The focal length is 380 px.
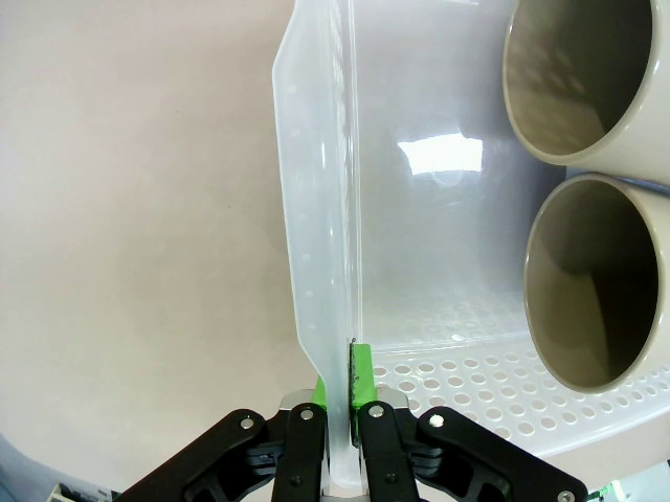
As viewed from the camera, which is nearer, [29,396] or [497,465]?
[497,465]

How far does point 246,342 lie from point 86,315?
11.5cm

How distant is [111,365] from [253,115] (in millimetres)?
199

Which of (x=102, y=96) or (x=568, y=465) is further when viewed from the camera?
(x=568, y=465)

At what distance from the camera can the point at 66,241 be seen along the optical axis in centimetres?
19.3

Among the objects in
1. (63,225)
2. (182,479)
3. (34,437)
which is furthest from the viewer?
(34,437)

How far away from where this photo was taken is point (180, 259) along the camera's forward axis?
193 millimetres

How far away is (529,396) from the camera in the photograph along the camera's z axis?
0.516ft

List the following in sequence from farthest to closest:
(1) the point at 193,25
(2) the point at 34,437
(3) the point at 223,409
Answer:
(2) the point at 34,437
(3) the point at 223,409
(1) the point at 193,25

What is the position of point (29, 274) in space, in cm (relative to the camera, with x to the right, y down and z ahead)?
(-21.4, 1.3, 20.5)

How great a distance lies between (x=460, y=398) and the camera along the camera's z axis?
166 mm

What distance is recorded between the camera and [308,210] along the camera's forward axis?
3.53 inches

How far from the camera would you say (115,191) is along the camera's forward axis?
0.587ft

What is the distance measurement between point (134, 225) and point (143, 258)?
0.065 feet

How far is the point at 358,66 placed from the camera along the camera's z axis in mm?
150

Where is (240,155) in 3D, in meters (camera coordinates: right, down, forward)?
(-0.044, -0.047, 0.169)

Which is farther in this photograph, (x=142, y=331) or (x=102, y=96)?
(x=142, y=331)

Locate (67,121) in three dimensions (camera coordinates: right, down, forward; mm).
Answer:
(-147, -74, 163)

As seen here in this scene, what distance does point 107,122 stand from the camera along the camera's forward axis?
0.538 ft

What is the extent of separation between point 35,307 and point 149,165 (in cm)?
15.9

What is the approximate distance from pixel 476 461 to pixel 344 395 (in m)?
0.045

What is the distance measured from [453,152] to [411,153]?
20 millimetres

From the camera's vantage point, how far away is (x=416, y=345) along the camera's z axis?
0.207 m
